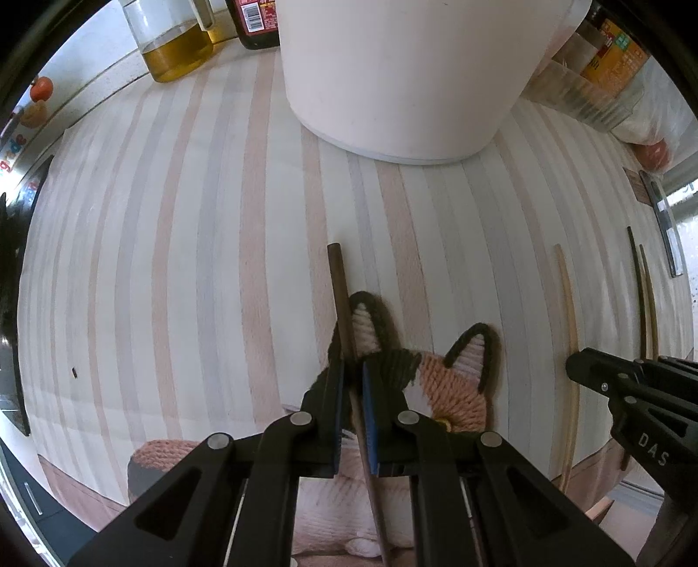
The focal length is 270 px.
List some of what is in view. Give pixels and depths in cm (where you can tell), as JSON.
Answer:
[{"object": "striped mat", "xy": [174, 261], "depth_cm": 13.2}, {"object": "cat-shaped coaster", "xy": [454, 384], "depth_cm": 12.5}, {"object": "thin pale curve", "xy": [572, 314], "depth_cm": 13.3}, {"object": "red label", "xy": [257, 21]}]

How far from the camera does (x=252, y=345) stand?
0.126 meters

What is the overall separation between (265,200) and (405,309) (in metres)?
0.098

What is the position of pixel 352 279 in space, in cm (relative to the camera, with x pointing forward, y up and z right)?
(13.3, 0.8, 0.0)

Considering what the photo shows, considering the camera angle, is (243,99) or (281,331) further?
(243,99)

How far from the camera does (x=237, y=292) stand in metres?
0.130

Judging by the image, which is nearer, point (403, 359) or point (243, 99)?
point (403, 359)

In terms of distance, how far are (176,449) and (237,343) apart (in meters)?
0.079

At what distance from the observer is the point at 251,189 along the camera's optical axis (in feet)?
0.460

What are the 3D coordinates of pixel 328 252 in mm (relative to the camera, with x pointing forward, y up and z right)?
(134, 22, -12)

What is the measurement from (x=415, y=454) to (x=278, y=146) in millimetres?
173

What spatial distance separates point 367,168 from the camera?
0.473 feet

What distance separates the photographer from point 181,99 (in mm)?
155

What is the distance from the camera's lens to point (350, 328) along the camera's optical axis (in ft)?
0.422

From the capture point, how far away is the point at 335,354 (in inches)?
5.00

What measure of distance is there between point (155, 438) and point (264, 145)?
0.646 feet

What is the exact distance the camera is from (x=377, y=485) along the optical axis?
114mm

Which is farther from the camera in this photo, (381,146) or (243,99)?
(243,99)
